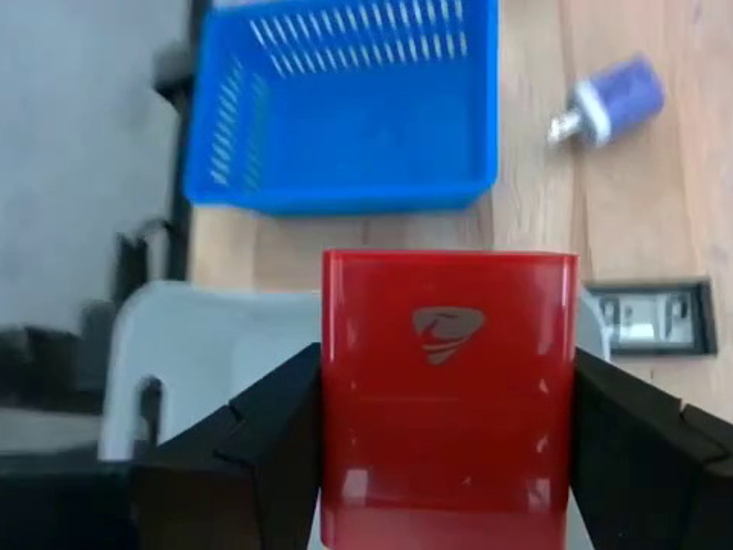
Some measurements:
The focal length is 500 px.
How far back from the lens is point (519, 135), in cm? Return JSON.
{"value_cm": 26.2}
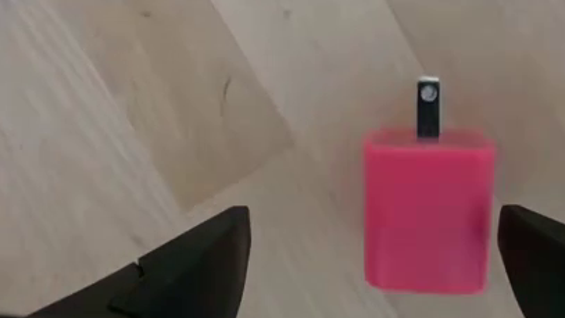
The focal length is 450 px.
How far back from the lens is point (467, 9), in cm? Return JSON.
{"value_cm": 12.9}
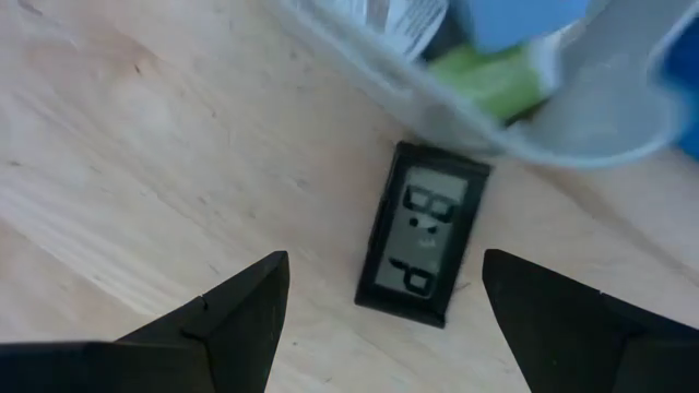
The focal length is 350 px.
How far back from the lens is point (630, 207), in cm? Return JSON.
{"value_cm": 13.6}
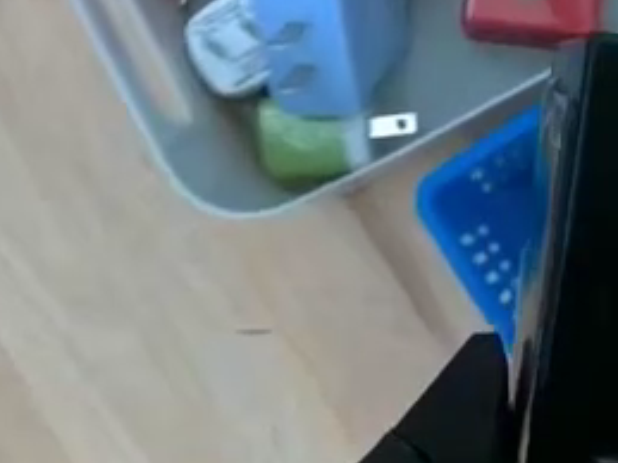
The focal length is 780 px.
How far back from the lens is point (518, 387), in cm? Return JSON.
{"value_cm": 8.5}
